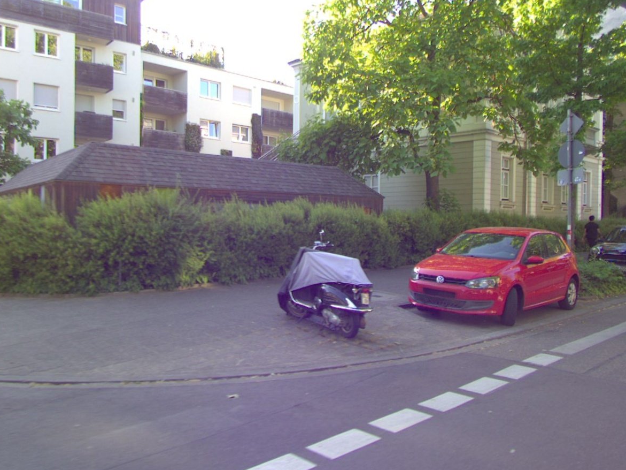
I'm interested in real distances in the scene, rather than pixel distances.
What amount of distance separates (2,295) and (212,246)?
3.92 meters

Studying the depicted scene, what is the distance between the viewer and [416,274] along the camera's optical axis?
888 cm

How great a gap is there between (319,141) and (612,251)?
920 cm

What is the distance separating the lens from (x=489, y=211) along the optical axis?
1861 cm

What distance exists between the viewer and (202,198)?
12.1 meters

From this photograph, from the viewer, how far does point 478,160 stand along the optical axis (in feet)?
76.0

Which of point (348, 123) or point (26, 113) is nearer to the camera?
point (348, 123)

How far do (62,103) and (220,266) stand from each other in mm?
22441

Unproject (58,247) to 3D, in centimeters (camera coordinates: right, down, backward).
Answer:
(-452, 21, -899)

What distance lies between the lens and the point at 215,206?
12097 millimetres

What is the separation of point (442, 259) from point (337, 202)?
20.4 ft

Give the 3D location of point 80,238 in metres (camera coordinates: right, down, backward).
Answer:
(-4.14, 0.06, -9.07)

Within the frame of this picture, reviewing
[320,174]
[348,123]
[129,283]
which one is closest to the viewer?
[129,283]

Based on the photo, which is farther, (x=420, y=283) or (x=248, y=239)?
(x=248, y=239)

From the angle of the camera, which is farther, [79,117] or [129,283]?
[79,117]

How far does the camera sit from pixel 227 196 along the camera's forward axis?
492 inches

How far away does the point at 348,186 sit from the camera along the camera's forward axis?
52.8 ft

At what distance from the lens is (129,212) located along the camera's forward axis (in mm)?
9272

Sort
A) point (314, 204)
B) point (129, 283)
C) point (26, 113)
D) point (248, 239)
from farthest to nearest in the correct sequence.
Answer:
1. point (26, 113)
2. point (314, 204)
3. point (248, 239)
4. point (129, 283)

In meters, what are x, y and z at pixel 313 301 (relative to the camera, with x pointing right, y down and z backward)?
(-0.02, 0.89, -7.57)

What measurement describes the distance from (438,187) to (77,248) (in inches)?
527

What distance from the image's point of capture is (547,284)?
937 centimetres

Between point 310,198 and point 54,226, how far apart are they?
7.22 m
